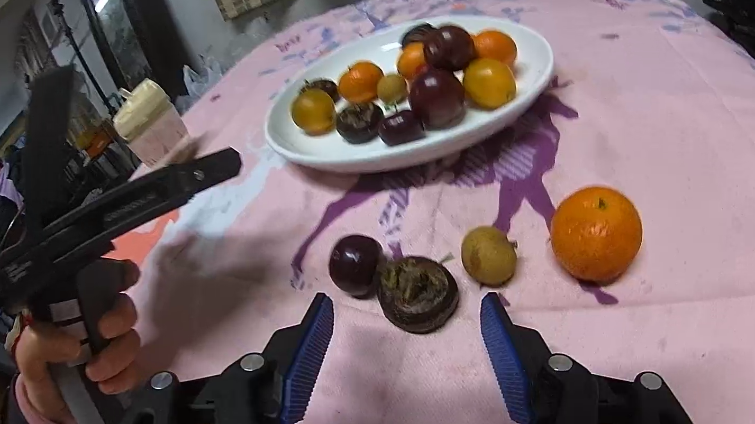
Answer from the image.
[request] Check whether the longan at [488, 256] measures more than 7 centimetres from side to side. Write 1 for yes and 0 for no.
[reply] 0
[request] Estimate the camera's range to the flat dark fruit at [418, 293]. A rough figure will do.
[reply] around 0.14 metres
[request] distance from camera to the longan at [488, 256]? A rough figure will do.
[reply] around 0.14 metres
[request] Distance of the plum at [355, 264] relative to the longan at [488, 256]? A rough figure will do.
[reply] around 0.06 metres
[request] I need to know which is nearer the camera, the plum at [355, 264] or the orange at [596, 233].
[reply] the orange
